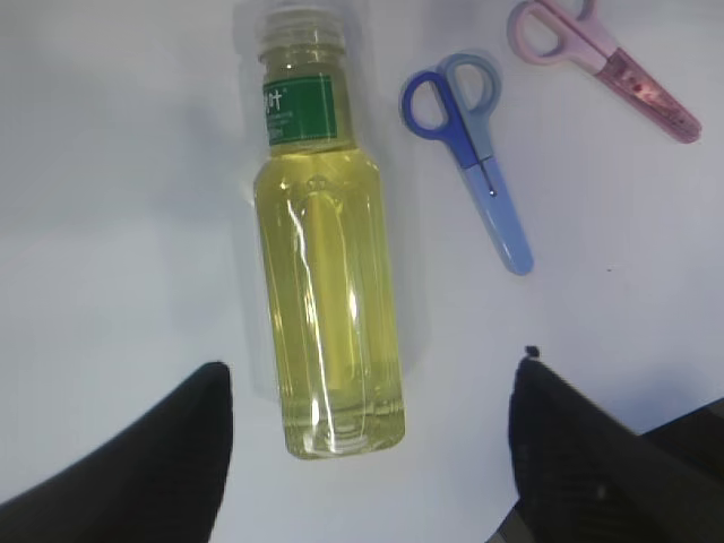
Operator: From the wrist cam's point of view, where is the blue scissors relative to the gripper's aim, horizontally and vertically? Roughly is fine.
Robot: 0.05 metres right and 0.03 metres up
